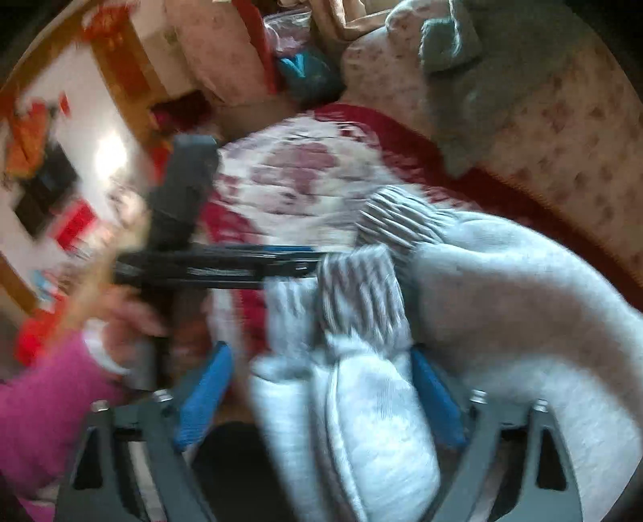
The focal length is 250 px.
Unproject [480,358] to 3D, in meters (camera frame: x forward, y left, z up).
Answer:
(0.085, -0.070, -0.036)

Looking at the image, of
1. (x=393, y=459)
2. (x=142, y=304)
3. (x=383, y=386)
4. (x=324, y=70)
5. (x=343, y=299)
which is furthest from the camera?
(x=324, y=70)

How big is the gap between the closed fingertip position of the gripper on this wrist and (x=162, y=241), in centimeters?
11.7

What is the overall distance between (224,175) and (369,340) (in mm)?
500

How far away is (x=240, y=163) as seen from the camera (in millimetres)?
494

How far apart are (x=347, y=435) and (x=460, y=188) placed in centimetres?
44.2

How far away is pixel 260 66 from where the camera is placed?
0.863 metres

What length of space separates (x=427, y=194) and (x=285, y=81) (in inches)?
30.71

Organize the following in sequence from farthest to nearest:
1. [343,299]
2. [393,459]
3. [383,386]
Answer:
[343,299] → [383,386] → [393,459]

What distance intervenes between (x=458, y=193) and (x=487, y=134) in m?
0.131

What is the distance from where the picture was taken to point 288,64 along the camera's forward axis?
2.060 ft

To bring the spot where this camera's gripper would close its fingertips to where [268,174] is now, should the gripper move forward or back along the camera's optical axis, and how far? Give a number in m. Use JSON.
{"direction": "forward", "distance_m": 0.323}

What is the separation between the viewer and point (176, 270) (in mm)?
123

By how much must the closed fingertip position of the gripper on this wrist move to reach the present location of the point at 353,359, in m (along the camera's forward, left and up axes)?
(-0.031, -0.014, 0.002)

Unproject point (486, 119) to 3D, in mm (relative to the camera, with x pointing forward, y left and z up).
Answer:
(288, -291, 269)

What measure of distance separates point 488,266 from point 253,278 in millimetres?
115

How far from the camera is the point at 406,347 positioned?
105 mm

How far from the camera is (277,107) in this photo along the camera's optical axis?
1065 millimetres

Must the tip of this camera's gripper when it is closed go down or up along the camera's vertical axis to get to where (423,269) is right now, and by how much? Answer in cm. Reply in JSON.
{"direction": "up", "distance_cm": 3.9}

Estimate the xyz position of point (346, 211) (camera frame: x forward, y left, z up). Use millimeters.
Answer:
(411, -49, 110)

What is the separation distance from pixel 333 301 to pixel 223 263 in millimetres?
63

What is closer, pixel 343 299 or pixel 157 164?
pixel 343 299

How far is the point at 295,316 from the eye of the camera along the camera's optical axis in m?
0.117

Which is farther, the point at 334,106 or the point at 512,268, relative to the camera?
the point at 334,106

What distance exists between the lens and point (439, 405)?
0.073 metres

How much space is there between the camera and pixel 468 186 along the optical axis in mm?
361

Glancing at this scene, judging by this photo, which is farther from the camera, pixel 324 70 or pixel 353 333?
pixel 324 70
